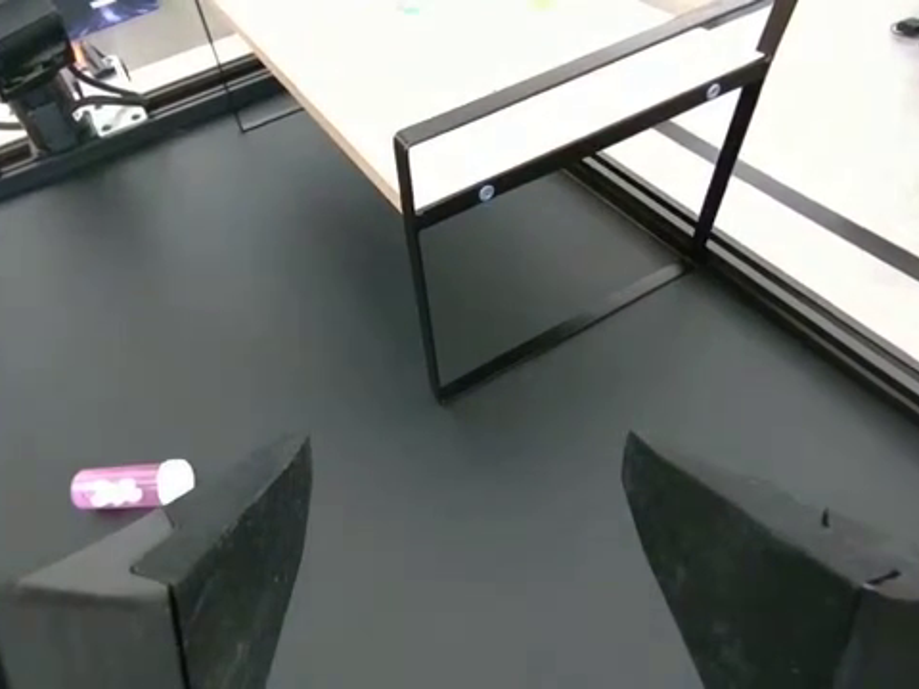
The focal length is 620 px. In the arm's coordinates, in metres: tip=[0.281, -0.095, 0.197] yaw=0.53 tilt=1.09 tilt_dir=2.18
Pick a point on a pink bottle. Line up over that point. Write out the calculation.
Pink bottle: at (133, 487)
Going straight down, the gripper lands: below the image
Error right in the image ≈ -0.194 m
Error up in the image ≈ 0.109 m
Image right, in the arm's axes = (cos(yaw), sin(yaw)) = (cos(0.53), sin(0.53)) = (0.863, 0.506)
Image up, in the arm's axes = (-sin(yaw), cos(yaw)) = (-0.506, 0.863)
Move = error right * image right + error up * image up = -0.194 * (0.863, 0.506) + 0.109 * (-0.506, 0.863) = (-0.223, -0.004) m
Goal = tip + move = (0.281, -0.095) + (-0.223, -0.004) = (0.058, -0.099) m
Length of the move = sqrt((-0.223)^2 + (-0.004)^2) = 0.223 m
Lined up before moving (within 0.02 m)? 0.223 >= 0.02, so no
